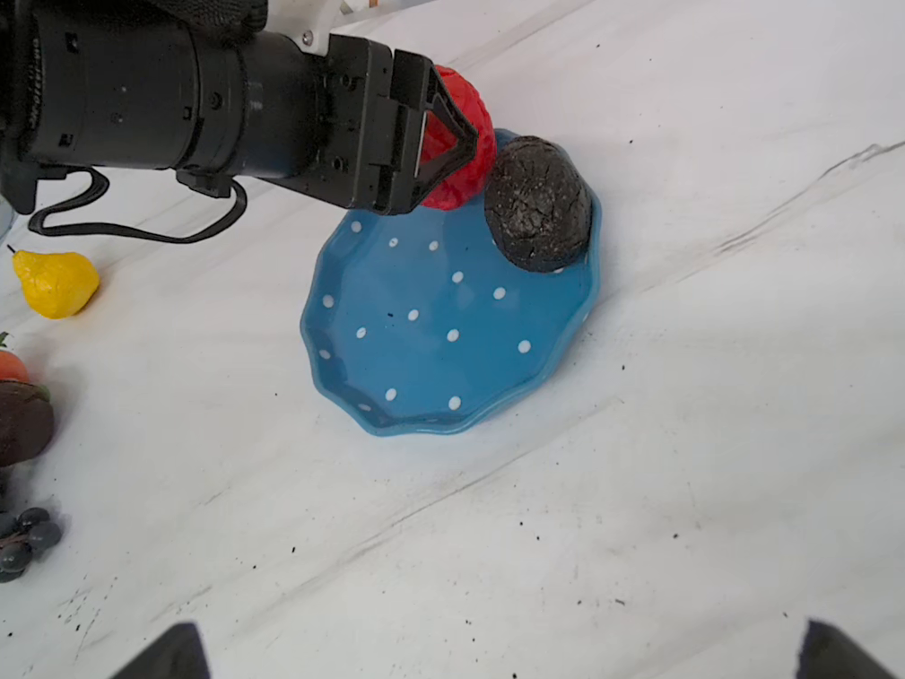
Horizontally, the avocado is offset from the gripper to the right.
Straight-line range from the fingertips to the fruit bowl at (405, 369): 0.27m.
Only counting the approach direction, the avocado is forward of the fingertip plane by 0.24m.
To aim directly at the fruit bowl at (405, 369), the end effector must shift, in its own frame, down.
